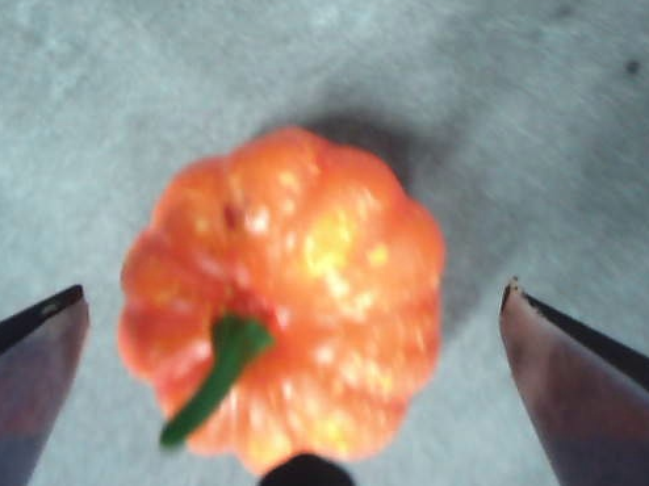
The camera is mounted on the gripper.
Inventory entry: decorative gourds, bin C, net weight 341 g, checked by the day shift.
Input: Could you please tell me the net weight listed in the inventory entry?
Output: 341 g
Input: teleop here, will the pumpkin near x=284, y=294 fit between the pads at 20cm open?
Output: yep
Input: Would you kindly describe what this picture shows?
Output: A shiny orange pumpkin with a green stem sits on a mottled grey surface, with the two fingers of a gripper on either side of it.
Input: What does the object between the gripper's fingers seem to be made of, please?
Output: Shiny plastic or foam, apparently
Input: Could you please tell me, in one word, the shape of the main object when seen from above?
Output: Round
